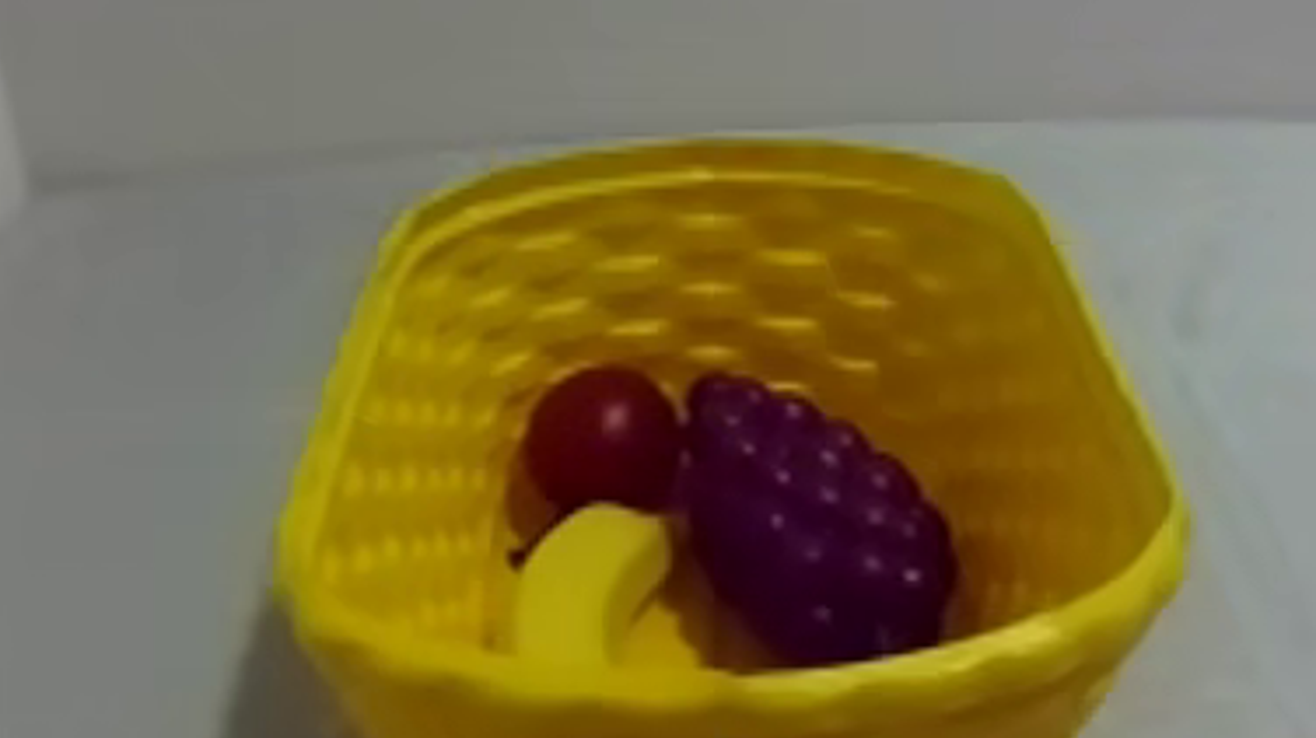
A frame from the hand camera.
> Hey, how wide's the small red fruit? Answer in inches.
1.9 inches
